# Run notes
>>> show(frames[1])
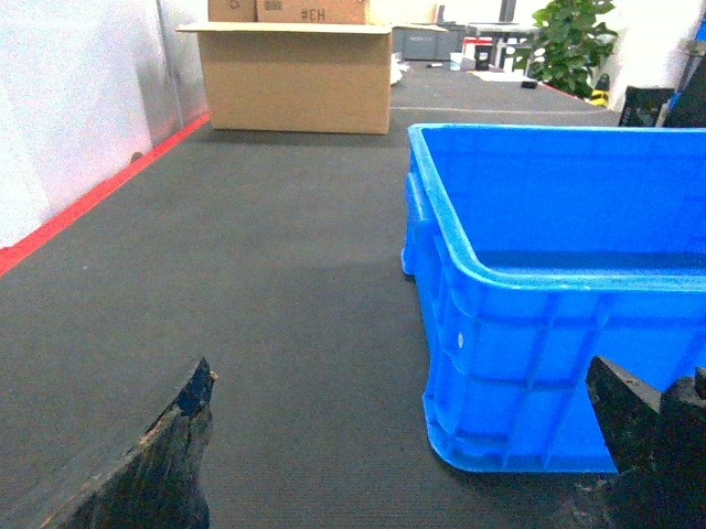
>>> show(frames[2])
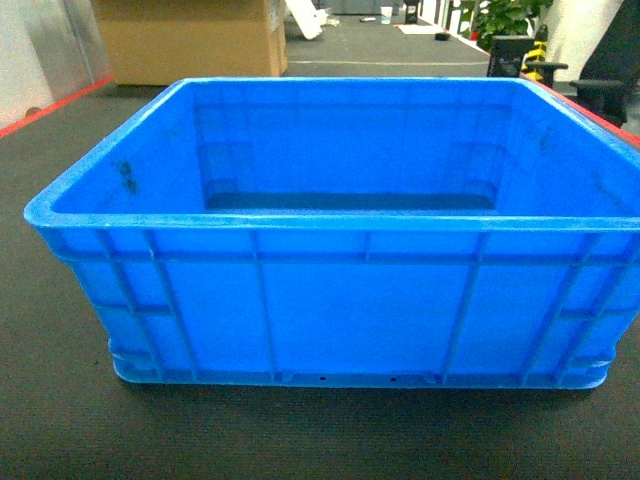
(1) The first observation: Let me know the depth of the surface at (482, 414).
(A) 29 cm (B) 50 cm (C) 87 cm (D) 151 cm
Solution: A
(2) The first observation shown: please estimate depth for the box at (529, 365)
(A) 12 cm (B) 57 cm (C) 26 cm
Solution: C
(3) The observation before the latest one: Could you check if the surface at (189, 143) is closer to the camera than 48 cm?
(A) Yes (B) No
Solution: B
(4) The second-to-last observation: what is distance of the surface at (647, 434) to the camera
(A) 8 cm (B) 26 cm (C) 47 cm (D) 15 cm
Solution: A
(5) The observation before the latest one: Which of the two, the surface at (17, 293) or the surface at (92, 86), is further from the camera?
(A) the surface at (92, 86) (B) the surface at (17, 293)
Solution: A
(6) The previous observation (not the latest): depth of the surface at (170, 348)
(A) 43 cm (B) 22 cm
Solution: A
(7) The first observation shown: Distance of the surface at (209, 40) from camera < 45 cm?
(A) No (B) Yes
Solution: A
